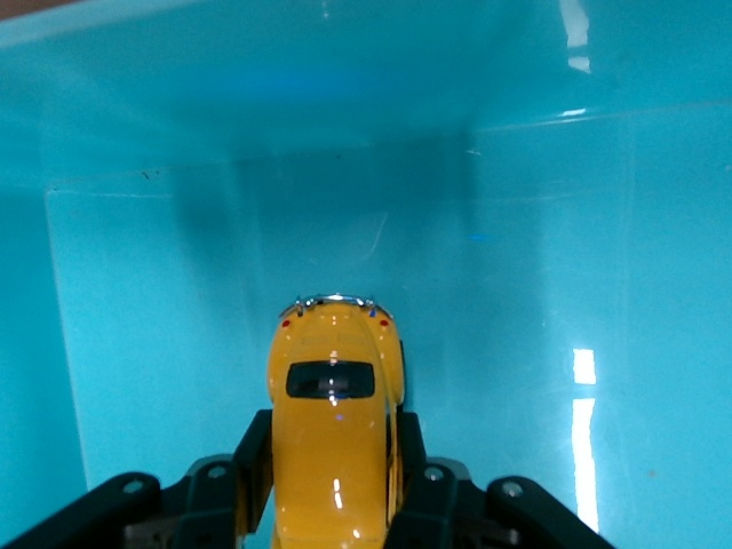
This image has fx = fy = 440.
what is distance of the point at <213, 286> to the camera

Maybe 19.1 cm.

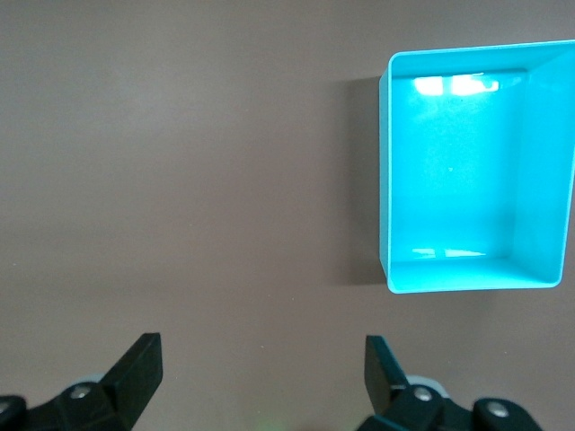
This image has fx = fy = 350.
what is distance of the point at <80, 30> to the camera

Maybe 53.0 cm.

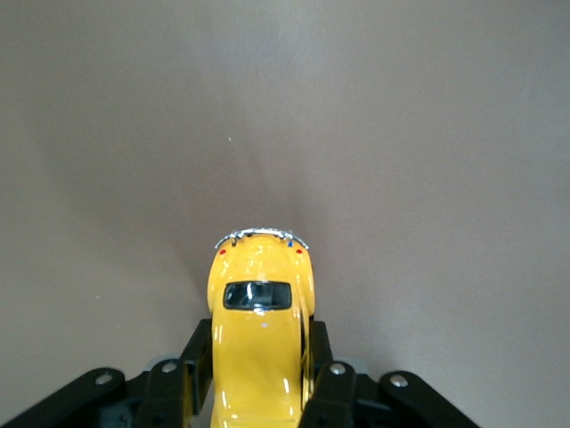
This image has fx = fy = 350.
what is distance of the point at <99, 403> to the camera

Maybe 9.9 cm.

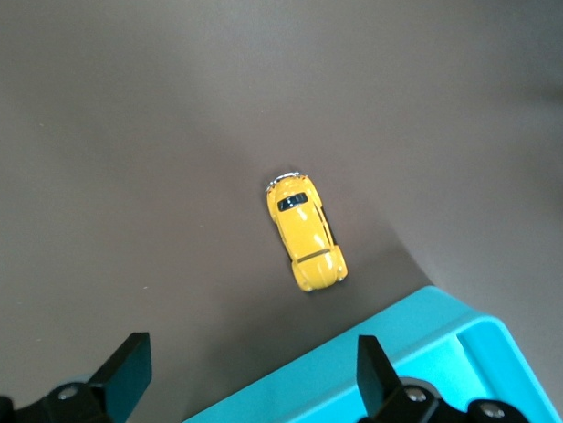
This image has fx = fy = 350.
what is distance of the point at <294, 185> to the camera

Maybe 30.9 cm.

